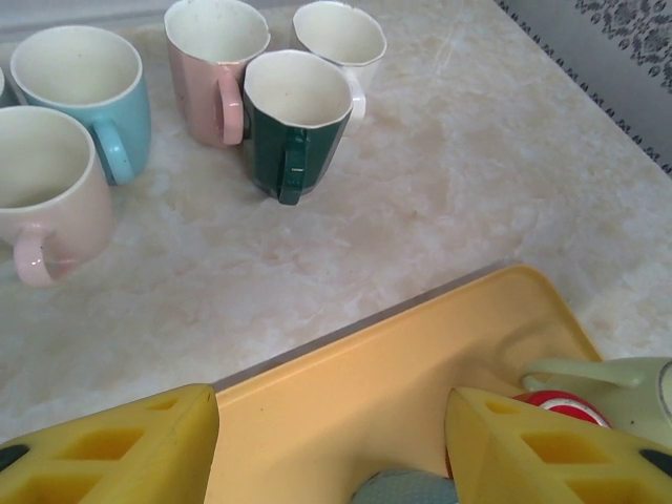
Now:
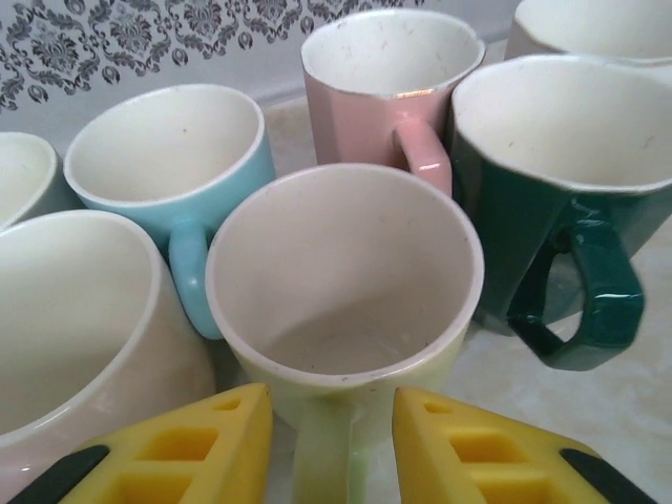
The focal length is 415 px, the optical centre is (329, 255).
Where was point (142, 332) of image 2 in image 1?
[90, 170]
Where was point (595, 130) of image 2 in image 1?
[320, 94]
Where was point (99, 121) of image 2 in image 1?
[24, 43]
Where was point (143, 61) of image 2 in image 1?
out of view
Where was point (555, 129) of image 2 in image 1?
[303, 90]
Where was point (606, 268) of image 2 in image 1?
[296, 159]
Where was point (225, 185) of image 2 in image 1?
[121, 101]
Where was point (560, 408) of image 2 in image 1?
[300, 235]
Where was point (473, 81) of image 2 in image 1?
[257, 62]
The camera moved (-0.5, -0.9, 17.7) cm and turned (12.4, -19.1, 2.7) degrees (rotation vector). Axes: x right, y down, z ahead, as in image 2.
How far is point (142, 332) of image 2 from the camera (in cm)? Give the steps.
Match in image 1: (90, 170)
Lens distortion: small
Without the rotation = (90, 170) rotated by (-12.4, 19.1, -2.7) degrees = (251, 273)
Shift in x = 251 − 142 = 109 px
Pixels from centre = 251 − 329 = -78 px
Depth = (focal length × move right − pixels from centre × move ahead) / shift = (415 × (-0.5) − (-78) × 17.7) / 109 = (-207.5 − (-1380.6)) / 109 = 1173.1 / 109 = 10.8 cm
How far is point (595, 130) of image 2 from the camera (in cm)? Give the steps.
Match in image 1: (320, 94)
Lens distortion: small
Without the rotation = (320, 94) rotated by (-12.4, 19.1, -2.7) degrees = (454, 184)
Shift in x = 454 − 595 = -141 px
Pixels from centre = 454 − 329 = 125 px
Depth = (focal length × move right − pixels from centre × move ahead) / shift = (415 × (-0.5) − 125 × 17.7) / (-141) = (-207.5 − 2212.5) / (-141) = -2420 / (-141) = 17.2 cm
